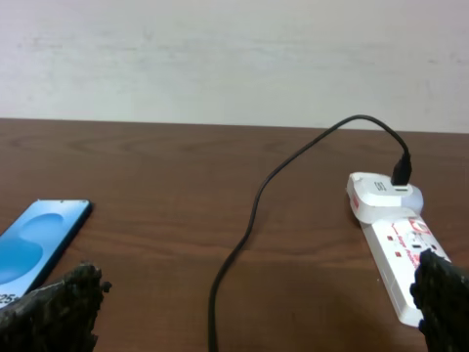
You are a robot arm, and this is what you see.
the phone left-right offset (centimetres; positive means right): -22.3
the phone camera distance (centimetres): 30.0
